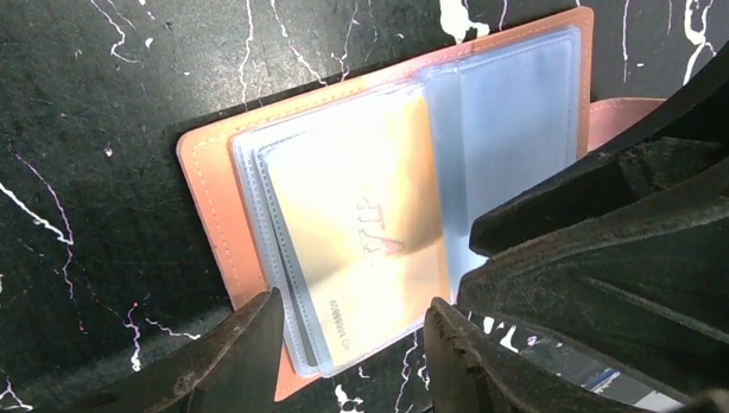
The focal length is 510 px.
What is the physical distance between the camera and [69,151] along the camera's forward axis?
0.415 ft

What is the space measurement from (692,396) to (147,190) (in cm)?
15.5

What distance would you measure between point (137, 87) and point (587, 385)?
31.6cm

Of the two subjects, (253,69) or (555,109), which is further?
(555,109)

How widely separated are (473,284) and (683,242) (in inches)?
2.16

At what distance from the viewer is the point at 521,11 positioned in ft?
0.605

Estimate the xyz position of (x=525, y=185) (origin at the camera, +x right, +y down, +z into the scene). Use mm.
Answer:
(63, -8, 203)

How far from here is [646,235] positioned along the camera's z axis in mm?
122

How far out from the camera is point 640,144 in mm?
152

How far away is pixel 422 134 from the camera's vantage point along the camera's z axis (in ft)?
0.544

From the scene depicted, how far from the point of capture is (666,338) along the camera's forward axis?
13.8cm

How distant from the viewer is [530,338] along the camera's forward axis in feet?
0.880

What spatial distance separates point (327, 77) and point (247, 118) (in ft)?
0.091

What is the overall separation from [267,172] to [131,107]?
0.126ft

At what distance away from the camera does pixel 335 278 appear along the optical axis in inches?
6.68

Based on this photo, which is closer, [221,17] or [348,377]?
[221,17]

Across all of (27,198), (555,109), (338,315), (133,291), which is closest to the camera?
(27,198)

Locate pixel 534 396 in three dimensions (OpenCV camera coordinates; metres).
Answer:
(0.025, 0.028, 0.073)

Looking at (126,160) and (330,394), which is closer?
(126,160)

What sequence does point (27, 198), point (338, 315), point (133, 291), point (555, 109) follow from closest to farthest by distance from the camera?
point (27, 198)
point (133, 291)
point (338, 315)
point (555, 109)

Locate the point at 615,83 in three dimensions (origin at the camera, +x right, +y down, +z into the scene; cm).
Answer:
(10.8, -5.3, 22.6)

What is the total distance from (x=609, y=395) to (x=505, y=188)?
0.750 feet

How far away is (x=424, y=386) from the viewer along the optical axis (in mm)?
236
